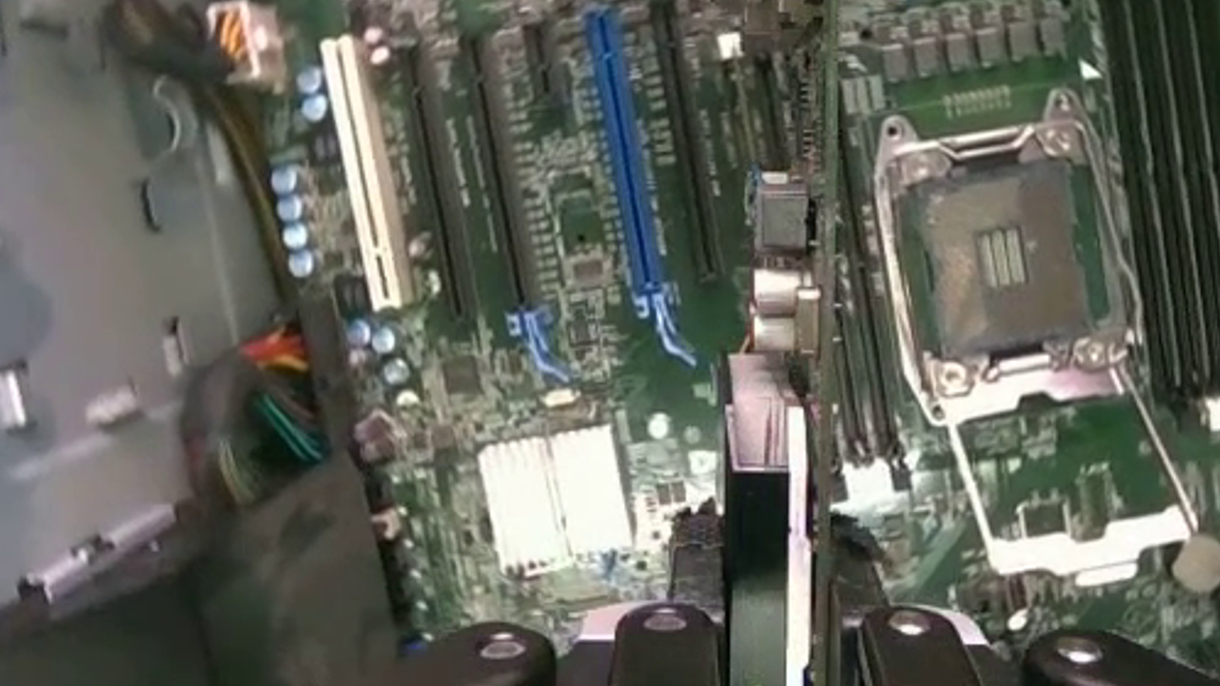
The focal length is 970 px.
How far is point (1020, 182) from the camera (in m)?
0.315
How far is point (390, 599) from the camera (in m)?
0.325
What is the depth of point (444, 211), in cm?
31.0
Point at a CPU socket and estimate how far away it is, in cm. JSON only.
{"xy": [1000, 238], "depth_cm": 31.7}
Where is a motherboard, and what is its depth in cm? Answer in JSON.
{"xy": [525, 126], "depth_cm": 31.3}
